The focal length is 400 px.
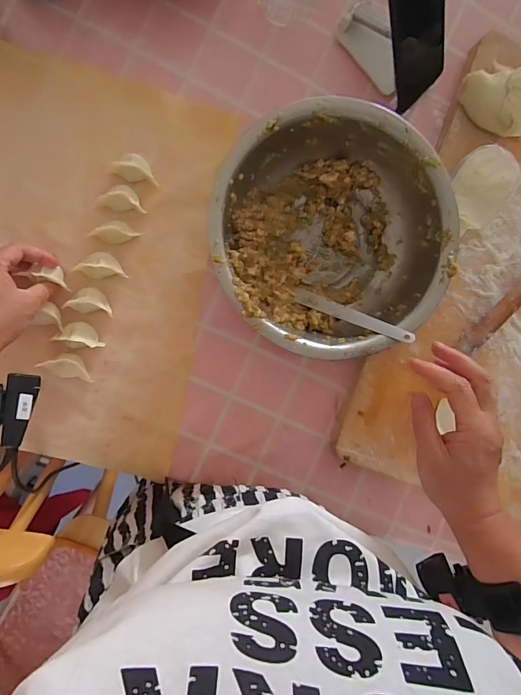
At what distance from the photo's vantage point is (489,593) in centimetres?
33.9

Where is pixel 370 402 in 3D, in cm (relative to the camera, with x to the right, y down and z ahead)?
(14.4, 7.2, 52.5)

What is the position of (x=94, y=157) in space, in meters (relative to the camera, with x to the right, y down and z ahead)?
(-0.198, -0.227, 0.475)

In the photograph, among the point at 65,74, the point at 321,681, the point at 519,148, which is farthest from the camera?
the point at 519,148

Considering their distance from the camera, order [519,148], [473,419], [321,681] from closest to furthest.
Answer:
[321,681] → [473,419] → [519,148]

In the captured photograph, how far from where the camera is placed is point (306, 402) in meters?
0.584

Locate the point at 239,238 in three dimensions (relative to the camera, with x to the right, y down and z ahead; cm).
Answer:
(-2.5, -13.1, 48.0)

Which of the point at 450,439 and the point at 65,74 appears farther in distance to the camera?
the point at 65,74

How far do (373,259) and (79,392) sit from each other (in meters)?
0.411

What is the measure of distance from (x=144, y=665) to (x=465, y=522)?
27.2cm

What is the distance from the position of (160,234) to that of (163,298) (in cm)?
7.9

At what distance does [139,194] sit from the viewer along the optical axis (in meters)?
0.484

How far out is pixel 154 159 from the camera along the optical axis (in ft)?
1.599

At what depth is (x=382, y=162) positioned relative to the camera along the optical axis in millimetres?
490

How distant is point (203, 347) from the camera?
1.678 feet

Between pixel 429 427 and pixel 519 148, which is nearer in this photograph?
pixel 429 427

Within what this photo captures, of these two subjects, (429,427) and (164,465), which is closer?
(429,427)

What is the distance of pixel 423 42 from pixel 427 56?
0.89 inches

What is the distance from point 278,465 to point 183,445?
15.0cm

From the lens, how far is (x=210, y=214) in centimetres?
42.8

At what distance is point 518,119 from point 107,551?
0.738 meters

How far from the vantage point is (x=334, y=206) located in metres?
0.519

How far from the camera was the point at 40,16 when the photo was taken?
478 millimetres
